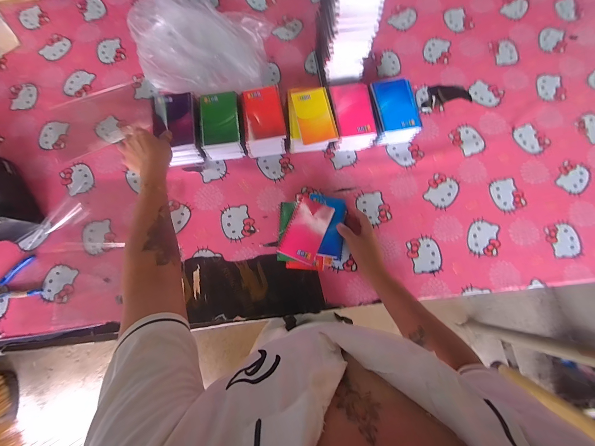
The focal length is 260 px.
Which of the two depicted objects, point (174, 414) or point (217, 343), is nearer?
point (174, 414)

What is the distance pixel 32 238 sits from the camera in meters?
0.61

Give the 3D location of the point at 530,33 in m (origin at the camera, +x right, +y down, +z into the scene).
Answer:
(0.648, -0.528, 0.731)

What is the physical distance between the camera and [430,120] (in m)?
0.67

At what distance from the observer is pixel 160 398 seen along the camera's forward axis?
8.68 inches

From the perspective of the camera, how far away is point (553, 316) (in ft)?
5.15

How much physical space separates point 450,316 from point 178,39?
1720mm

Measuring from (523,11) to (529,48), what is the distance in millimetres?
120

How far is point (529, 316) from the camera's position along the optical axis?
1545mm

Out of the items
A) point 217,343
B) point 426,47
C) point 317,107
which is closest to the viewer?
point 317,107

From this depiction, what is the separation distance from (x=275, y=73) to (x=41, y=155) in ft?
2.05

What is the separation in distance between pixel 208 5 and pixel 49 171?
551mm

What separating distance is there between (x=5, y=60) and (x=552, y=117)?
4.855 ft

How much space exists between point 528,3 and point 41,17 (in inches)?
55.47

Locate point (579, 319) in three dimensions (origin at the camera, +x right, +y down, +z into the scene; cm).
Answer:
(154.3, 52.5, 144.0)

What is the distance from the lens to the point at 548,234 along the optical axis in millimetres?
621

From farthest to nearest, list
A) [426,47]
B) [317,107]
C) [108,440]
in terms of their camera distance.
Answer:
[426,47]
[317,107]
[108,440]

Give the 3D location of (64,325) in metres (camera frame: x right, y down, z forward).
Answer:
(-0.510, 0.224, 0.576)

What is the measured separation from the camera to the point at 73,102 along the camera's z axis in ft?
2.26

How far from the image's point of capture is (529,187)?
2.109ft

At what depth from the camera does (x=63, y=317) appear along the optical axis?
0.58 meters

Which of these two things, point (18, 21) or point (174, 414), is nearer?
point (174, 414)

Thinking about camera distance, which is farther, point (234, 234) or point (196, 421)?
point (234, 234)
